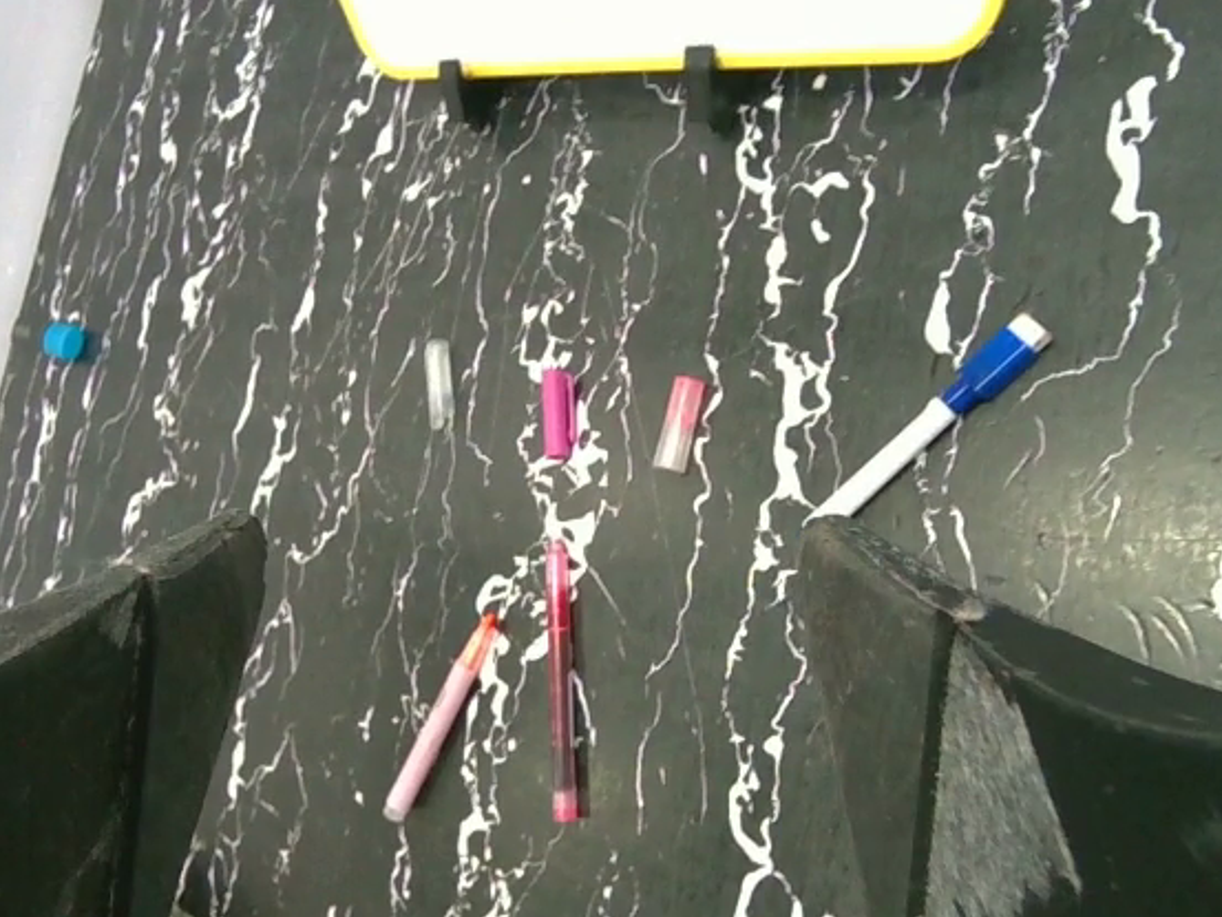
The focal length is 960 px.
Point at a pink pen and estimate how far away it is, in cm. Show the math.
Pixel: (460, 681)
Endpoints: (391, 818), (493, 614)
Span in pixels = √((493 − 391)² + (818 − 614)²) = 228 px
Physical span ≈ 10.6 cm
Distance from the camera = focal length × physical span / span in pixels = 960 × 10.6 / 228 = 44.6 cm
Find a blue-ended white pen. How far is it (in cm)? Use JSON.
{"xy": [999, 361], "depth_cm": 32.2}
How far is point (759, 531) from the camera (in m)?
0.373
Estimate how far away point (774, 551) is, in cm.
36.7
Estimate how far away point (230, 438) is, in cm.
58.7
